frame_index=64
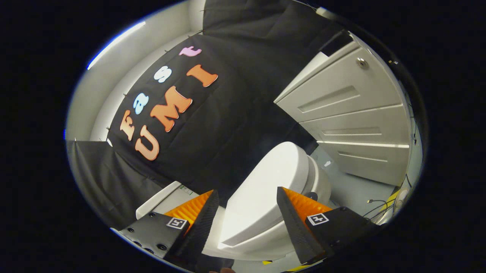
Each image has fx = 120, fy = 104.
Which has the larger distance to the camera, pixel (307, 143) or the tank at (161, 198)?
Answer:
pixel (307, 143)
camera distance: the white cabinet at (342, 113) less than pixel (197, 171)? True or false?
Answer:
true
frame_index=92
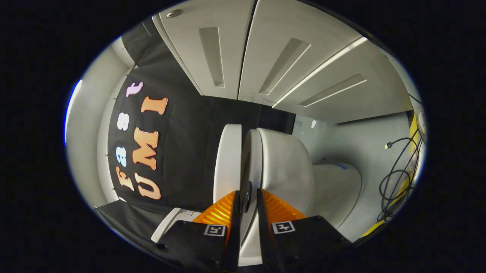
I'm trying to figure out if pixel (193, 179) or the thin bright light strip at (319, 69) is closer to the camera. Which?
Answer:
thin bright light strip at (319, 69)
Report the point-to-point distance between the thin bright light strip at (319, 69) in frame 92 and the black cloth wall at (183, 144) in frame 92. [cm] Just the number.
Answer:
102.9
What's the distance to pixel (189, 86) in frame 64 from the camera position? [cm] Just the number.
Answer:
91.0
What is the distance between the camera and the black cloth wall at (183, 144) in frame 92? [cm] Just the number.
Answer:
92.7
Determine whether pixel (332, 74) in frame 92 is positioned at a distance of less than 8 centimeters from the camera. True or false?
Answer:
false
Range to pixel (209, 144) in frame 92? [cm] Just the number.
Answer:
97.2
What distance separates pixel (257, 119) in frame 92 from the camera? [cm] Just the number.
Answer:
98.6
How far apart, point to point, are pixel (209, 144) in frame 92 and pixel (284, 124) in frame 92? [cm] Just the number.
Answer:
66.3
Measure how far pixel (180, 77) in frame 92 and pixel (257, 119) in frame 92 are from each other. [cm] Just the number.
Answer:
78.6
